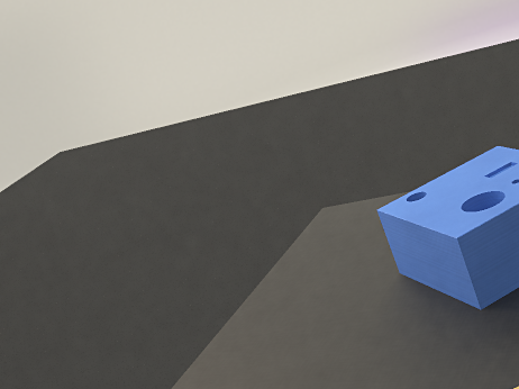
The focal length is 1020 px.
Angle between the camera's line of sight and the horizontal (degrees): 17
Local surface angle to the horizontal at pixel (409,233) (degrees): 90
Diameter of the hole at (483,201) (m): 0.04
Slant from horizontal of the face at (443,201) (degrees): 0
